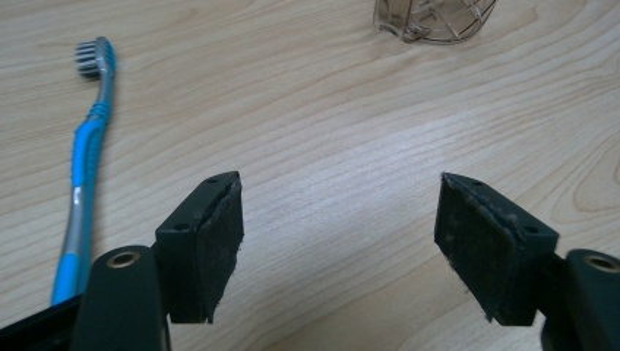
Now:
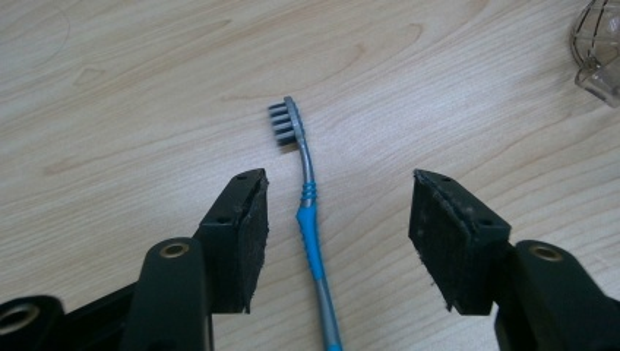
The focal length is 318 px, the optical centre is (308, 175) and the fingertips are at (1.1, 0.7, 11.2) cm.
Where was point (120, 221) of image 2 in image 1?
out of view
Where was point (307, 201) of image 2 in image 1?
[92, 117]
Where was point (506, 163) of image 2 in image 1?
[316, 92]
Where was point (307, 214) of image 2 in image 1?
[86, 127]
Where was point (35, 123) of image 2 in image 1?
out of view
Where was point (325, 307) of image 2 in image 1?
[74, 225]
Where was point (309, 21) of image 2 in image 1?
out of view
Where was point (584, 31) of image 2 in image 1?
out of view
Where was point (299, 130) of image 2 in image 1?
[102, 62]
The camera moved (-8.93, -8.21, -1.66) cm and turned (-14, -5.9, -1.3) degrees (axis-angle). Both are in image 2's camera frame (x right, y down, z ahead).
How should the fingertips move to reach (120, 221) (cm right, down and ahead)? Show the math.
In image 1: out of view, so can't triangulate
Estimated depth ≈ 18.2 cm
Right of the camera ≈ -10.9 cm
Down from the camera ≈ 2.7 cm
From the fingertips = (right, down, depth) - fingertips = (-10.9, 2.7, 18.2) - (1.1, 0.7, 11.2) = (-12.0, 2.0, 7.0) cm
Is that point where the fingertips would close? no
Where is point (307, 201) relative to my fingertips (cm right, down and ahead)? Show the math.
In image 1: (92, 117)
Lens distortion: small
Without the rotation = (92, 117) rotated by (14, 5.9, 1.3) degrees = (125, 33)
Shift in x = 125 - 307 = -182 px
Pixels from centre = 125 - 308 = -183 px
Depth = (focal length × move right - pixels from centre × move ahead) / shift = (318 × (-8.93) - (-183) × (-1.66)) / (-182) = (-2839.74 - 303.78) / (-182) = -3143.52 / (-182) = 17.3 cm
Right of the camera = (x - centre x) × depth / focal length = (307 - 308) × 17.3 / 318 = -0.1 cm
Down from the camera = (y - centre y) × depth / focal length = (201 - 175) × 17.3 / 318 = 1.4 cm
From the fingertips = (right, down, depth) - fingertips = (-0.1, 1.4, 17.3) - (1.1, 0.7, 11.2) = (-1.2, 0.7, 6.1) cm
Is that point where the fingertips would close? no
